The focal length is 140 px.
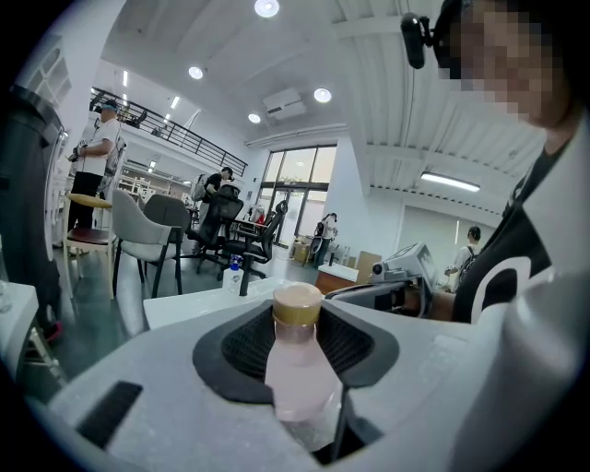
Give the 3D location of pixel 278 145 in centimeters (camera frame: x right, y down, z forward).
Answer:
(-76.6, -412.8, 585.7)

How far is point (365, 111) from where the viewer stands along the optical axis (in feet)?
4.564

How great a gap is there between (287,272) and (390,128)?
3167mm

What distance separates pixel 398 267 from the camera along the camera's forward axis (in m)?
0.185

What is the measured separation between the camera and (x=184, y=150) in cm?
393.0

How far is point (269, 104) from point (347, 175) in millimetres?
3827

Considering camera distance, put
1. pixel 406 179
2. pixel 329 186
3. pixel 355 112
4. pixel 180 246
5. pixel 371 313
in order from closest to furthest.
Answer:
pixel 371 313
pixel 180 246
pixel 355 112
pixel 406 179
pixel 329 186

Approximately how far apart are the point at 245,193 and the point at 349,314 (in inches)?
286.97

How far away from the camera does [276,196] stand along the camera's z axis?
6014 millimetres

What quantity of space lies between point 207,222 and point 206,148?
5.277m

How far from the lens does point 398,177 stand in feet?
9.157

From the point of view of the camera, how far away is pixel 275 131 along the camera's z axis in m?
5.384

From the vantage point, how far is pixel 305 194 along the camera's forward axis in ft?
17.298

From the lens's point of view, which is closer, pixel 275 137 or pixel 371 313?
pixel 371 313

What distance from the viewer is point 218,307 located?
39.9 cm

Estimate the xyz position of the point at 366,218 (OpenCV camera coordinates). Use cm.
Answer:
(211.4, -42.2, 385.5)

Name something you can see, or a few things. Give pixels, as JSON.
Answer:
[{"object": "small pale pink bottle", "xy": [298, 370]}]

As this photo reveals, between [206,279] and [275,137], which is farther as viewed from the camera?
[275,137]
